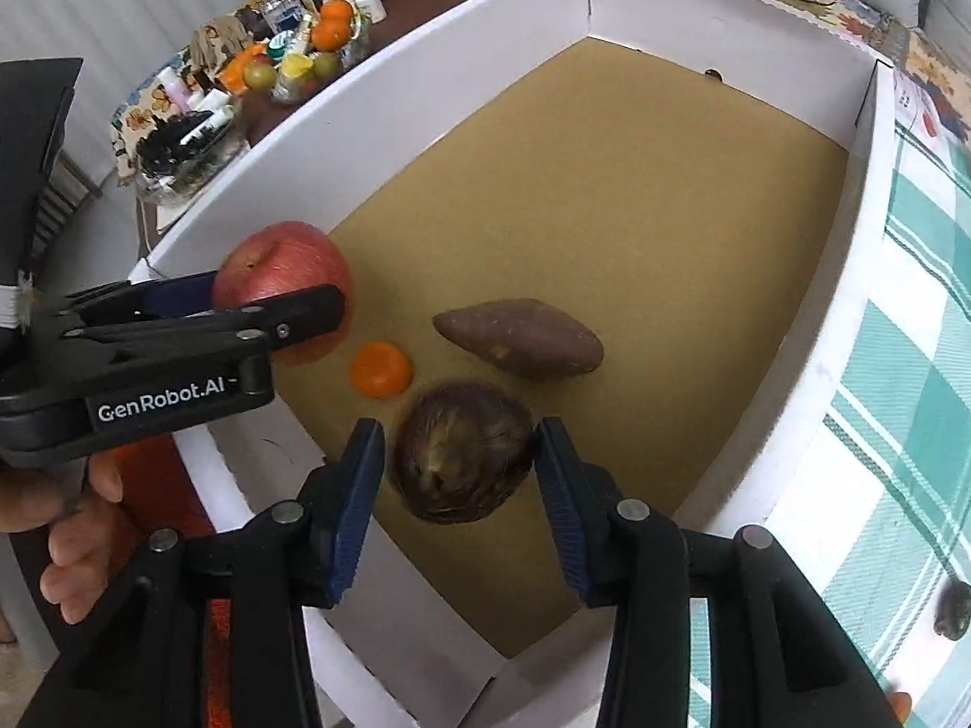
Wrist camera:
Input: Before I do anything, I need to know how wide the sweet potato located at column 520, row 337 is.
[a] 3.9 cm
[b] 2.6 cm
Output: a
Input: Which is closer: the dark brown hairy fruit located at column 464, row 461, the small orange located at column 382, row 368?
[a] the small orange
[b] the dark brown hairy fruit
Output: b
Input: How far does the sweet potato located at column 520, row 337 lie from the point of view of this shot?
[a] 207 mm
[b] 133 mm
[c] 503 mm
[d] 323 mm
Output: a
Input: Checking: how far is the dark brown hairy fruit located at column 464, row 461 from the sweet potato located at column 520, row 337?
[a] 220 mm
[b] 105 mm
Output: b
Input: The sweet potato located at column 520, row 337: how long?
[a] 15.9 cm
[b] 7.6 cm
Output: b
